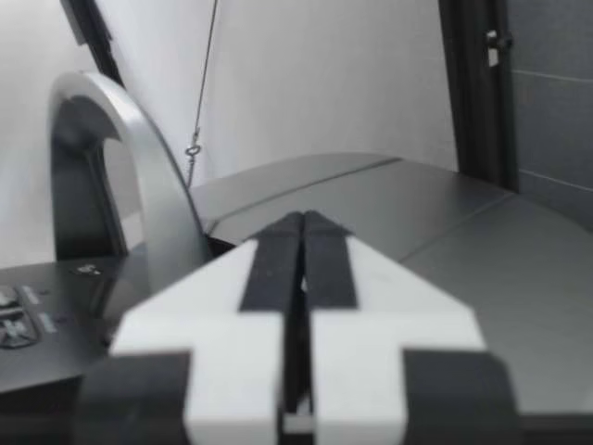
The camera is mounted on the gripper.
<question>Checking: how far is the spot at (118, 19) from my camera right now? Roughly is fine.</question>
<answer>25 in</answer>
<question>Checking: how far is the spot at (409, 228) from my camera right now? Roughly is fine.</question>
<answer>9 in</answer>
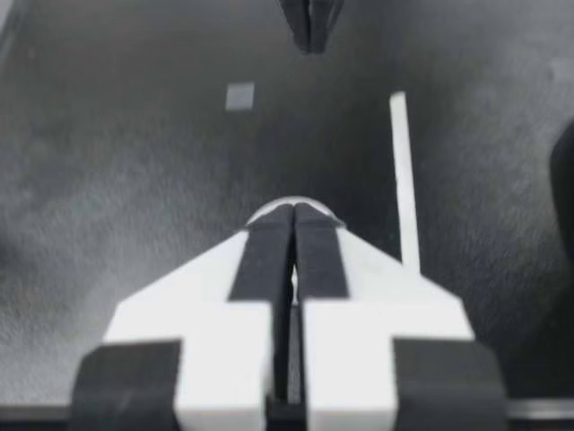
<question>Checking: how far is the spot at (275, 151) from my camera right now? Roughly is fine.</question>
<answer>14 in</answer>
<question>Checking: how far is the spot at (122, 194) from my camera right now? Roughly is fine.</question>
<answer>14 in</answer>
